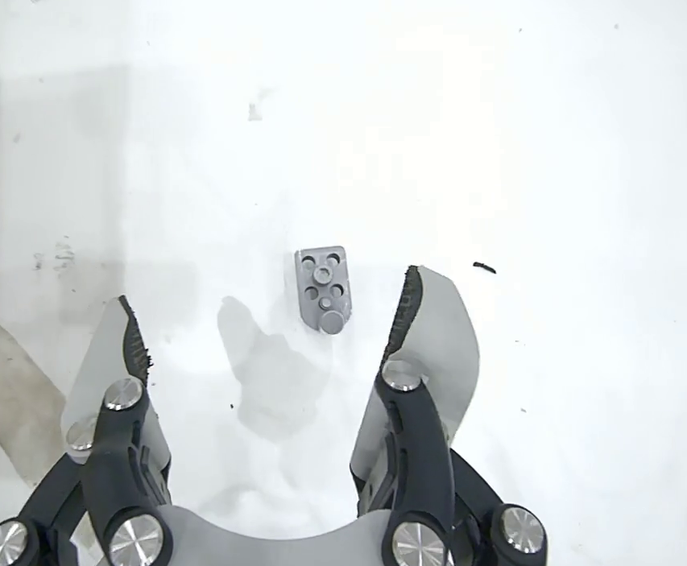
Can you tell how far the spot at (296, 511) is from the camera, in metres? 0.189 m
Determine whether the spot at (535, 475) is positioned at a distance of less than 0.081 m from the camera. No
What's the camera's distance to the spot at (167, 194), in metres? 0.198 m
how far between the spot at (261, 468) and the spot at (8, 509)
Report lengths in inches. 5.4 in
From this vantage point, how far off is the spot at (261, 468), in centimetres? 19.0 cm
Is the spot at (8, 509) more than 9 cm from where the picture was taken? Yes
